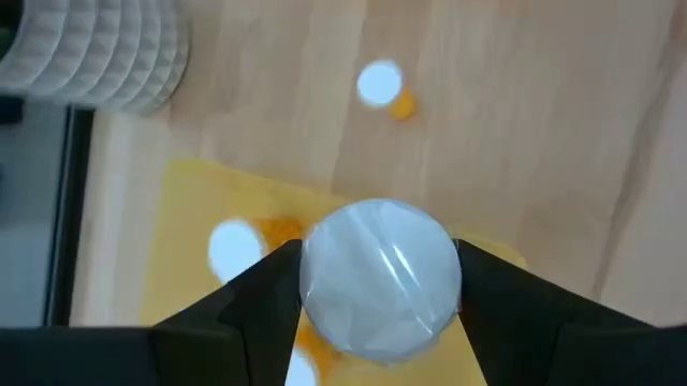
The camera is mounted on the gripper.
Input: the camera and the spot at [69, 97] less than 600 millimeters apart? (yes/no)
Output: yes
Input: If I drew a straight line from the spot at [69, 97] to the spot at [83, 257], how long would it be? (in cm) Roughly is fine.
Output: 20
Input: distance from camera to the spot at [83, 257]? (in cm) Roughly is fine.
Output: 40
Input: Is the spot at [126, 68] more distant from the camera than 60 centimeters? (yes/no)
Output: no
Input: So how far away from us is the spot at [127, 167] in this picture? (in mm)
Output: 366
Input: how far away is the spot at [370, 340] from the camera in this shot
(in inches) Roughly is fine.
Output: 4
